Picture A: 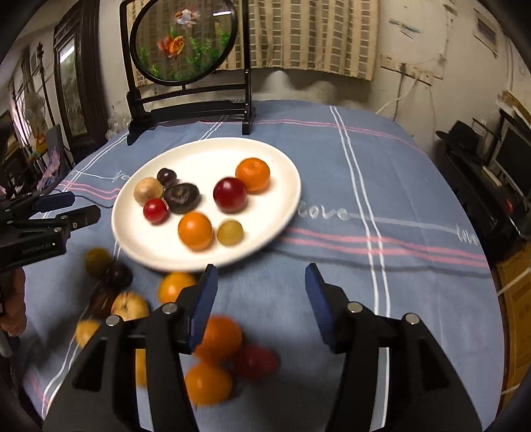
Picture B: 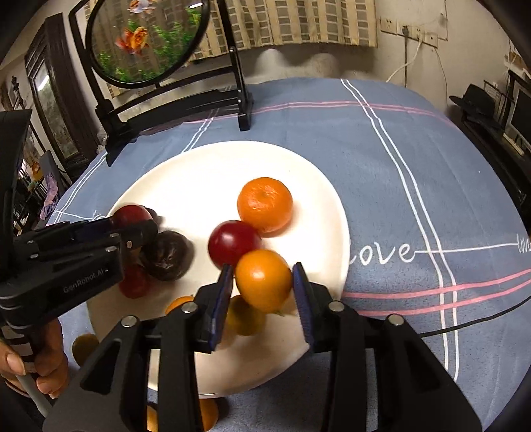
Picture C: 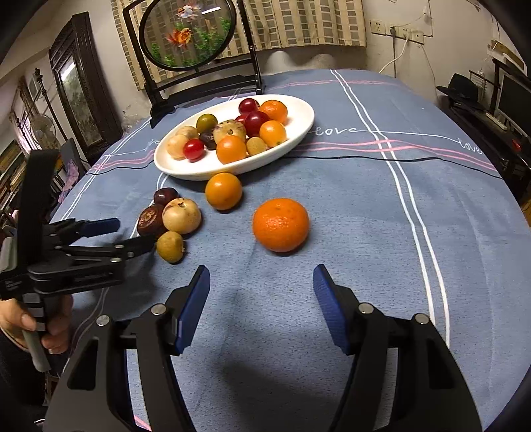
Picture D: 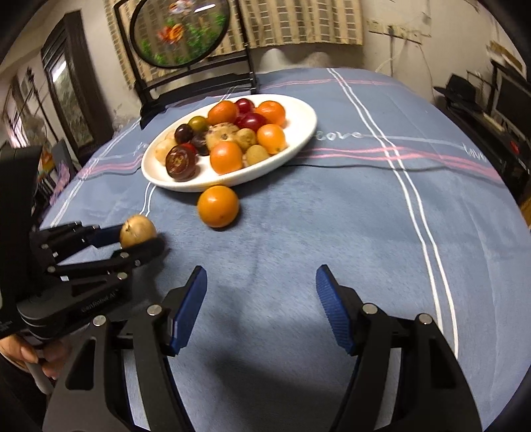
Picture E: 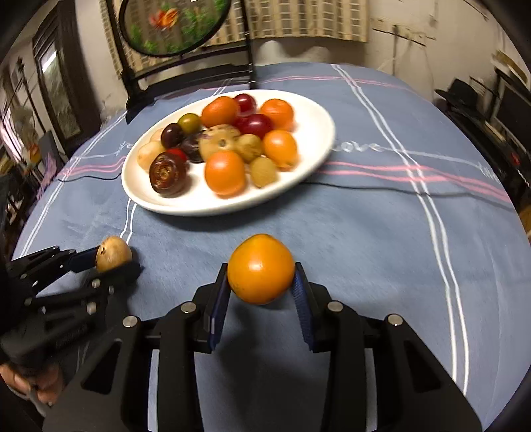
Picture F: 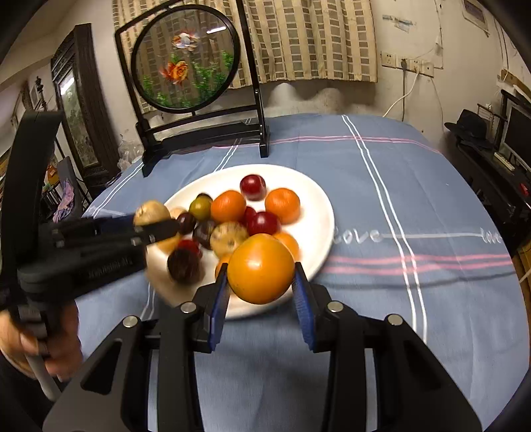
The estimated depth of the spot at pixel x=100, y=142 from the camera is 110.2 centimeters.
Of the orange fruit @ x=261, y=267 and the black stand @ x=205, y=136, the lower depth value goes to the orange fruit.
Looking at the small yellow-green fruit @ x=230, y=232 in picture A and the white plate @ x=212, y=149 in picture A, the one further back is the white plate.
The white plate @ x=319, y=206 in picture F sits 25.4 centimeters from the camera.
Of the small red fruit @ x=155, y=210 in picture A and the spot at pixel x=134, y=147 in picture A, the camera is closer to the small red fruit @ x=155, y=210 in picture A.
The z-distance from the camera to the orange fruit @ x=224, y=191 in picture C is 19.2 centimeters.
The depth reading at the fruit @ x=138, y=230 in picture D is 15.5 centimeters.
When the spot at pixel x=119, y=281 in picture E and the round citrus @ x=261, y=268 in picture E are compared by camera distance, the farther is the spot at pixel x=119, y=281 in picture E.
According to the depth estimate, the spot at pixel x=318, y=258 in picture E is 14.1 centimeters from the camera.
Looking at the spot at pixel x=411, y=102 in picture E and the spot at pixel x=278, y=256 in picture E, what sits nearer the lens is the spot at pixel x=278, y=256 in picture E.
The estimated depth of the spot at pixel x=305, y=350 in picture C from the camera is 11.0 centimeters.
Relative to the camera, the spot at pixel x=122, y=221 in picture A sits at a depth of 21.9 centimeters.
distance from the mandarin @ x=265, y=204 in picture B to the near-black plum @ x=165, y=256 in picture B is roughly 9.2 centimeters
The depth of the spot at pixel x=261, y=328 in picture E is 11.6 centimeters.
